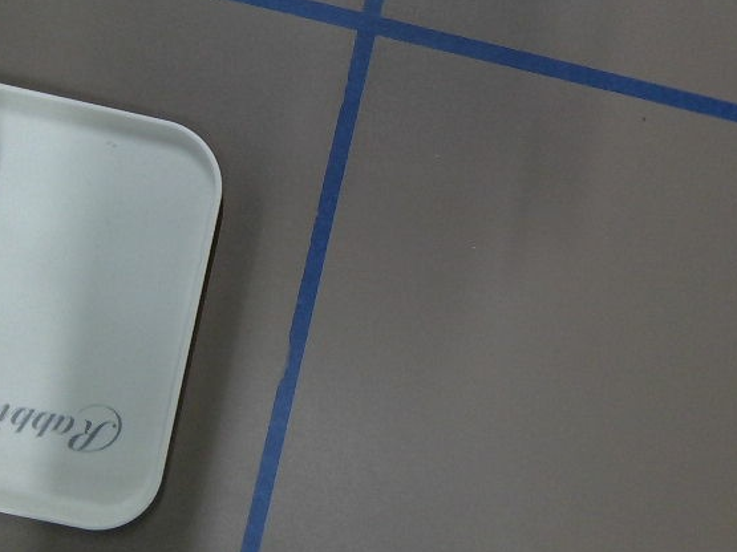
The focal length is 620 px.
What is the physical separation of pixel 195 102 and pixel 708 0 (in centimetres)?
29.3

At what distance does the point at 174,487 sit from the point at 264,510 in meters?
0.052

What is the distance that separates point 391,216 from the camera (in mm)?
342

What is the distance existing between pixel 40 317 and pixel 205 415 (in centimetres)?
10.4

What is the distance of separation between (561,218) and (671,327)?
9.0 centimetres

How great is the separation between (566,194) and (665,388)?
12.5cm

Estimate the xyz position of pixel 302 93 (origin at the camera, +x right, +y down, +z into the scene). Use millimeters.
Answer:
(-37, -101, 337)

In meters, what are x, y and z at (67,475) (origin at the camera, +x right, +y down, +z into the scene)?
(-0.166, 0.110, 0.339)

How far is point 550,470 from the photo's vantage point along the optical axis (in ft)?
1.156

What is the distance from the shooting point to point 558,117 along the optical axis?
344mm

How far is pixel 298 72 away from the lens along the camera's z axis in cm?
33.7

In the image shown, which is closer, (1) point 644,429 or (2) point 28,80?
(2) point 28,80

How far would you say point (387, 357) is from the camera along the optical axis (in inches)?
13.61

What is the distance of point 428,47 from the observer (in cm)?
33.9

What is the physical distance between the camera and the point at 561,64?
1.124ft

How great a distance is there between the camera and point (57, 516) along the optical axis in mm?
333

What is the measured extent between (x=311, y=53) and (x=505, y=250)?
6.02 inches

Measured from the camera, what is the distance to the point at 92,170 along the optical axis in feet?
1.087

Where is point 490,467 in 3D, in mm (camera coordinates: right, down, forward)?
(69, 109, 351)
